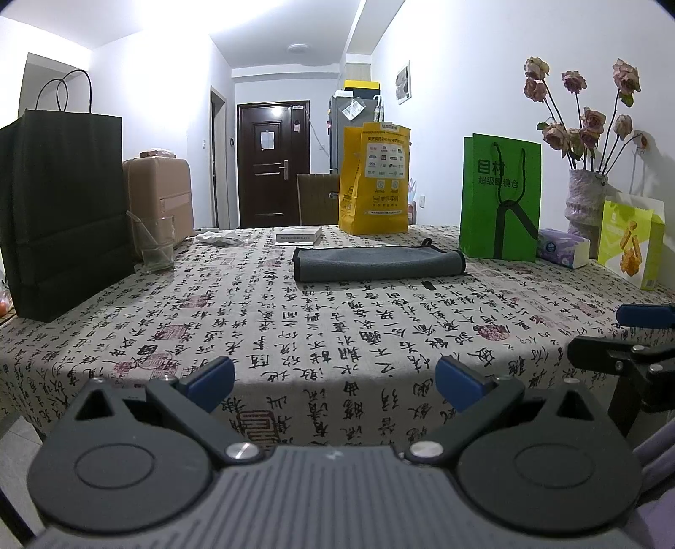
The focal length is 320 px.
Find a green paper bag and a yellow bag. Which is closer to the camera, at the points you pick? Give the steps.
Green paper bag: pixel (502, 170), depth: about 57.9 cm
Yellow bag: pixel (373, 176), depth: about 80.2 cm
Comparison: 57.9 < 80.2
Answer: green paper bag
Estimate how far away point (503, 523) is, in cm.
3.5
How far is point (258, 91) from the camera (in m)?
4.330
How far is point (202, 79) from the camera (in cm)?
276.9
